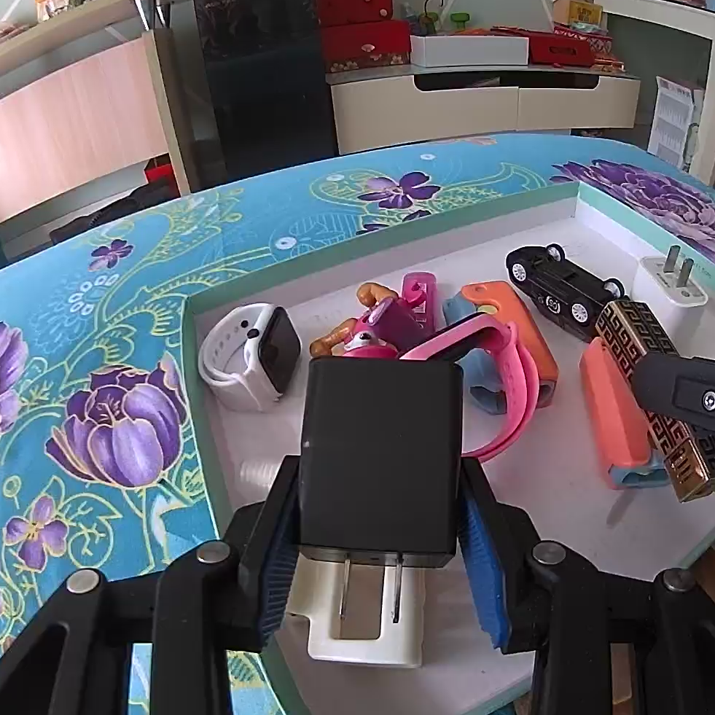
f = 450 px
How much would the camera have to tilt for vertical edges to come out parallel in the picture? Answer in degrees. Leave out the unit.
47
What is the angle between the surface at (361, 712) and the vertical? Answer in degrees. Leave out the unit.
88
